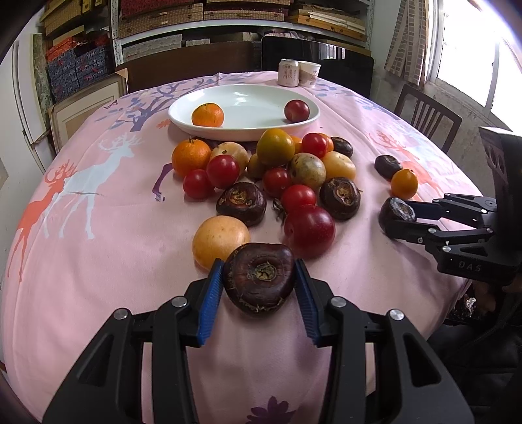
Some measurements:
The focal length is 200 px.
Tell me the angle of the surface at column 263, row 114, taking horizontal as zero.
4°
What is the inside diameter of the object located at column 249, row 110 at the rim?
10 in
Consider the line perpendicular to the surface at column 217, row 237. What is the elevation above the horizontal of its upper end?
82°
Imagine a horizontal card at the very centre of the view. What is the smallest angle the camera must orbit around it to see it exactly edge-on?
48°
